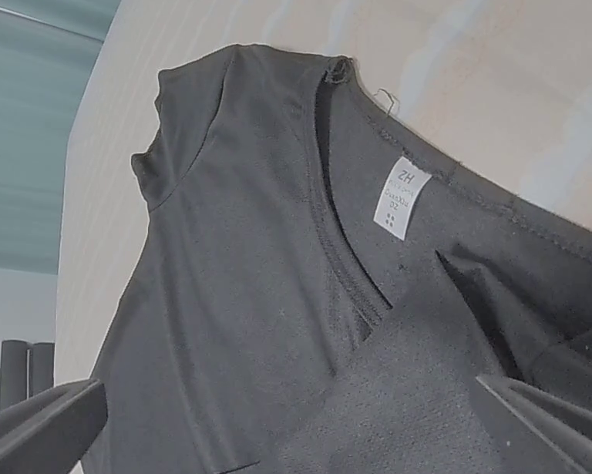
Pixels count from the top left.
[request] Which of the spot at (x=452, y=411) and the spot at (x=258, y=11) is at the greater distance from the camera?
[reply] The more distant is the spot at (x=258, y=11).
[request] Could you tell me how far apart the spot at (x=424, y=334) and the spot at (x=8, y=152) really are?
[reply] 206.7 cm
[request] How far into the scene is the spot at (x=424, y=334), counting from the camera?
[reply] 13.6 cm or so.
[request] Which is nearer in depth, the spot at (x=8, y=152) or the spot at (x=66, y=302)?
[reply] The spot at (x=66, y=302) is nearer the lens.
